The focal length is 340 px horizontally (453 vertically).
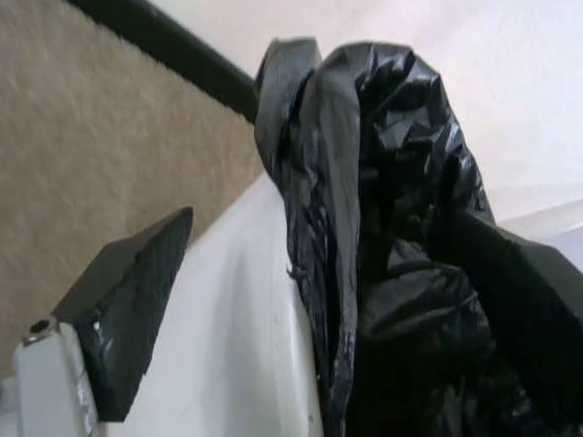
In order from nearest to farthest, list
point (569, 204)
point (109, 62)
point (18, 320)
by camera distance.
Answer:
point (18, 320) → point (109, 62) → point (569, 204)

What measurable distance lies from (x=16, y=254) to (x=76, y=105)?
0.124m

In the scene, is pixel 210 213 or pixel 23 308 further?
pixel 210 213

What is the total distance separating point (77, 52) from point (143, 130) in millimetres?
83

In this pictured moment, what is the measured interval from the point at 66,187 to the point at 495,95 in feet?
1.780

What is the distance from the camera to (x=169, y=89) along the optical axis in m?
0.416

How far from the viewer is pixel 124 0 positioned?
0.356m

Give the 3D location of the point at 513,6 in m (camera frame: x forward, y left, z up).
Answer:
(0.381, -0.252, 0.180)

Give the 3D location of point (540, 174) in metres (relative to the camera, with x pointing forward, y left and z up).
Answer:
(0.643, -0.478, 0.064)

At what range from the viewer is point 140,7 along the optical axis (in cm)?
36.4

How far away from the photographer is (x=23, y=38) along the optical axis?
317 millimetres

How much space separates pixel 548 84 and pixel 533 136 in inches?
4.10

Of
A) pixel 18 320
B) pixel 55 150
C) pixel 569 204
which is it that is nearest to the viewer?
pixel 18 320

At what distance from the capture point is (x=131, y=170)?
0.363 meters

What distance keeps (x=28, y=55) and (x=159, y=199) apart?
0.500 ft

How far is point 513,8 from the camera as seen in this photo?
0.384 metres

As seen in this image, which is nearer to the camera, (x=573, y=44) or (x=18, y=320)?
(x=18, y=320)

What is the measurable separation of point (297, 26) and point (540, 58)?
1.048 ft

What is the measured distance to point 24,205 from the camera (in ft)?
0.937

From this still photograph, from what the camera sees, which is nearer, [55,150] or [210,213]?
[55,150]

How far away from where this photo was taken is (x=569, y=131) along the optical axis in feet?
1.798

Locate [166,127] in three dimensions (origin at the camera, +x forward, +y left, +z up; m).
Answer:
(0.406, 0.149, 0.082)

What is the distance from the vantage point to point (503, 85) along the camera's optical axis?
1.548 feet
